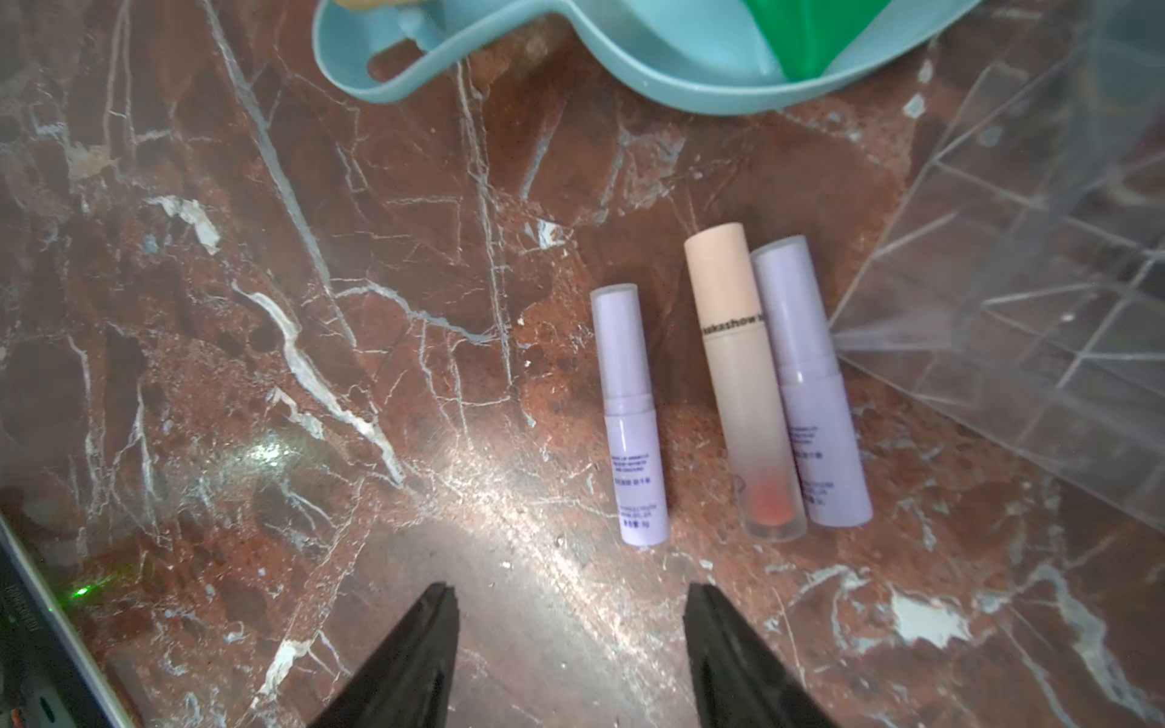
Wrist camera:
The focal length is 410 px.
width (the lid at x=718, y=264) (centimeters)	2
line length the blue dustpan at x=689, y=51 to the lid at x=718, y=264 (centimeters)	7
